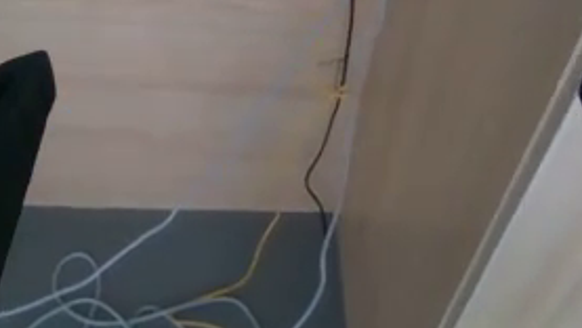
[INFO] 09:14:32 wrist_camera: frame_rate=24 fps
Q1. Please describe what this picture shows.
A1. The picture shows several white, yellow and dark cables in a corner between pale panels and a grey surface, with a black object at the left edge.

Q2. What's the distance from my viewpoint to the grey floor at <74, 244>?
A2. 124 cm.

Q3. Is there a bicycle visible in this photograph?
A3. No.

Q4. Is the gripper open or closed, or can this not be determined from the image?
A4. It cannot be determined.

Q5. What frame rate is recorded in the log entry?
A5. 24 fps

